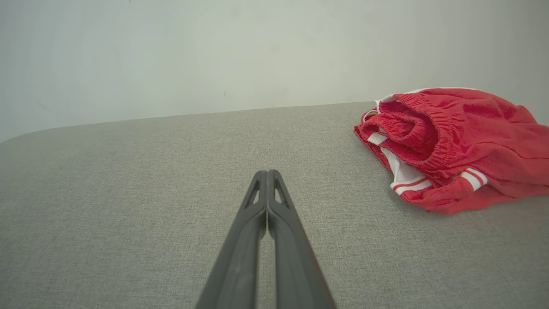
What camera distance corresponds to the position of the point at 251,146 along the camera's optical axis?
12.05 inches

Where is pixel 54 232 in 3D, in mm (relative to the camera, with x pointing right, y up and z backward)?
(-233, -65, -212)

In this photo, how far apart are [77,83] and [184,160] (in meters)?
0.598

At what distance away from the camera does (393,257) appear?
6.81 inches

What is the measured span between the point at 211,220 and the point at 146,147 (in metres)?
0.200

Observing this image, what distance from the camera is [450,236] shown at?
0.182m

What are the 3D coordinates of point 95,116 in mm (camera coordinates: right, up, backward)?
(-569, 171, -651)

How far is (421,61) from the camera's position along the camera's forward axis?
562 mm

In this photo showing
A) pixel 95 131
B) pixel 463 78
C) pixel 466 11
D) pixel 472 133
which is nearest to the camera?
pixel 472 133

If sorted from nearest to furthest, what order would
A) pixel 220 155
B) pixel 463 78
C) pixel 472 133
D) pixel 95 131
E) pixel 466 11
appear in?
pixel 472 133
pixel 220 155
pixel 95 131
pixel 466 11
pixel 463 78

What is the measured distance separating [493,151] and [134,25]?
2.408 ft

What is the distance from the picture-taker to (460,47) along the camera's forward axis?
0.543m

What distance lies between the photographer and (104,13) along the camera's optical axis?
19.71 inches

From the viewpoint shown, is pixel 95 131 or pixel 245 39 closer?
pixel 95 131

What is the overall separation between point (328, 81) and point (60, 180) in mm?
608

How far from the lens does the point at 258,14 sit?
0.509 m

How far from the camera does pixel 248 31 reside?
0.528 m

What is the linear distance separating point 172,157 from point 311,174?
7.70 inches

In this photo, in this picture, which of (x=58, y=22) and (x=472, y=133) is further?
(x=58, y=22)

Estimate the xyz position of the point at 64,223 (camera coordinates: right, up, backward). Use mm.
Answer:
(-228, -58, -219)

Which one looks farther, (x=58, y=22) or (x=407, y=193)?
(x=58, y=22)

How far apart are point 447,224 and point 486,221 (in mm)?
39

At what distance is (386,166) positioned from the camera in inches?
9.83
